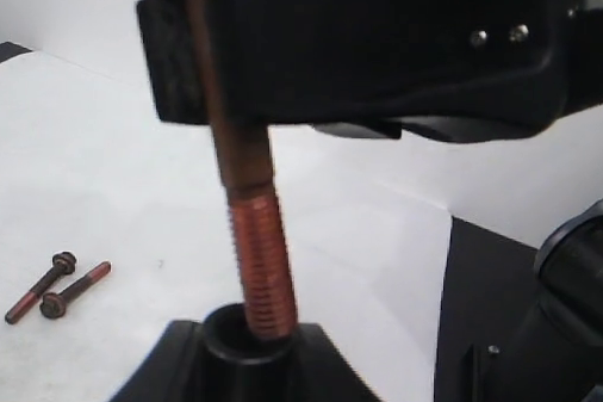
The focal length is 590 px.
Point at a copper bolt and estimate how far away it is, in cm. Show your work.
Location: (63, 263)
Endpoints: (5, 316), (73, 255)
Size in pixels = √((73 − 5)² + (316 − 255)²) = 91 px
Real size ≈ 7.0 cm
Distance = focal length × real size / size in pixels = 590 × 7.0 / 91 = 45.4 cm
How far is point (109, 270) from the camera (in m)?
0.482
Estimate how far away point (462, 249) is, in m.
0.651
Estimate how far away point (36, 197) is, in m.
0.548
